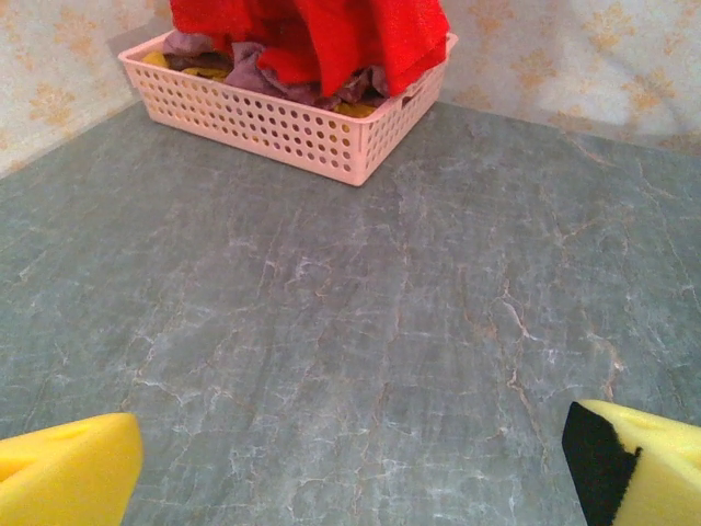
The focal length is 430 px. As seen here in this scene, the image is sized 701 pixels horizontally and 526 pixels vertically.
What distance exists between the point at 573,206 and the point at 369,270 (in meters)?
0.23

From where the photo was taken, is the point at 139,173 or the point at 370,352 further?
the point at 139,173

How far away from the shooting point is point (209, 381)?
0.30 metres

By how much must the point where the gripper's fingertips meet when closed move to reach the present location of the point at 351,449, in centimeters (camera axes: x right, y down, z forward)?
(0.3, 8.3, 17.8)

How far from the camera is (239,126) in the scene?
1.571 ft

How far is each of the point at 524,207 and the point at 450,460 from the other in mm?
272

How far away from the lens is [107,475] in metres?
0.08

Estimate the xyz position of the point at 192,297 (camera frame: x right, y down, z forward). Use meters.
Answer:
(-0.127, 0.028, 0.356)

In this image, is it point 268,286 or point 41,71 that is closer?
point 268,286

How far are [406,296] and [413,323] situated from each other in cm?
2.7

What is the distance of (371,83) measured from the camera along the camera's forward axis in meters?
0.45

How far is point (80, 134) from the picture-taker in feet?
1.77

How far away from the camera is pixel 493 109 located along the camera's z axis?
633 mm

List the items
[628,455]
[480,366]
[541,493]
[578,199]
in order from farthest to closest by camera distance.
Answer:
[578,199]
[480,366]
[541,493]
[628,455]

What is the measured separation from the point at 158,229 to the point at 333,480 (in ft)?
0.93

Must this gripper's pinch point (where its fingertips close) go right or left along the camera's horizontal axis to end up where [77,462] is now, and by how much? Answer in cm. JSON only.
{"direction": "left", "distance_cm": 4.8}

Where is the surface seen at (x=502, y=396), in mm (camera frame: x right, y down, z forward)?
(108, 91, 295)

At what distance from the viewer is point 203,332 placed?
1.091 ft

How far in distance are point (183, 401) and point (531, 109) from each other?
0.58 meters

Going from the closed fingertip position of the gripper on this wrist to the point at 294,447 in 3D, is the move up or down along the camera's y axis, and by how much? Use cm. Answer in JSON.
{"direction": "down", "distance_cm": 8.2}

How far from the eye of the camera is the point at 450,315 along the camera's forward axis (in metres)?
0.34

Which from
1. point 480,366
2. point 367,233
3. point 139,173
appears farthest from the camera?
point 139,173

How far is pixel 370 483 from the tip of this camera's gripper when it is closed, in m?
0.19

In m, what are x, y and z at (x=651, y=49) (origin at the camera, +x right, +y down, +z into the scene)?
(0.359, -0.251, 0.501)

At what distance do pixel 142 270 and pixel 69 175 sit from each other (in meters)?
0.19

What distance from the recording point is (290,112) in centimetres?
42.7

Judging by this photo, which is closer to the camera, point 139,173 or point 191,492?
point 191,492
